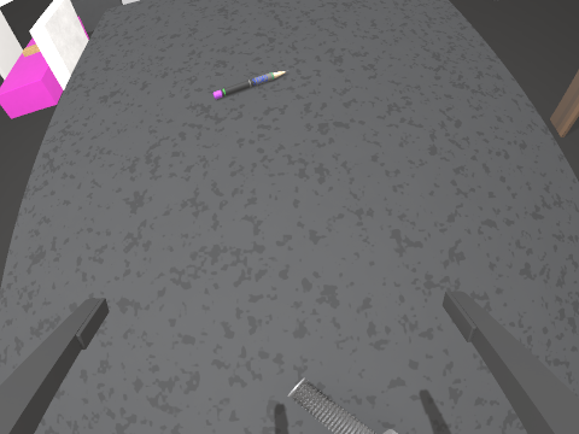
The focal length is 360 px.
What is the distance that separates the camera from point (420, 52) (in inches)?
18.59

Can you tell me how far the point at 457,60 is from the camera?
1.519 feet

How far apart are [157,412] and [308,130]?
323mm

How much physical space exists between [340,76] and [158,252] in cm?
31.4

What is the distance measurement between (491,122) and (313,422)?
397 millimetres

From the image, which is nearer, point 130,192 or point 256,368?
point 256,368

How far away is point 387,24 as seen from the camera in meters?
0.513

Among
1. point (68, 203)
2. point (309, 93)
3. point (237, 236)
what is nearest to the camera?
point (237, 236)

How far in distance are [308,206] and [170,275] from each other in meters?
0.146

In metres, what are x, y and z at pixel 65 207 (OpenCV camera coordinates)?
(-0.258, -0.011, 0.359)

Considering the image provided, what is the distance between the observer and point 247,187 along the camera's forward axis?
360 mm

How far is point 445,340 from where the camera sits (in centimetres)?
27.5

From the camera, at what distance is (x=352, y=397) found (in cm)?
25.7

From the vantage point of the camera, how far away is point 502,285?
29.5 centimetres

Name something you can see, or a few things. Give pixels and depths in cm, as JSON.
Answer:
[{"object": "bolt", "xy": [329, 411], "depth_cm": 23.1}, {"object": "pen", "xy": [247, 84], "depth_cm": 43.1}]

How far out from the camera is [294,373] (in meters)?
0.269

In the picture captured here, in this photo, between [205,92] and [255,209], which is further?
[205,92]

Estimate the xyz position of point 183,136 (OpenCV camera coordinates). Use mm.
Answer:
(-123, -94, 401)
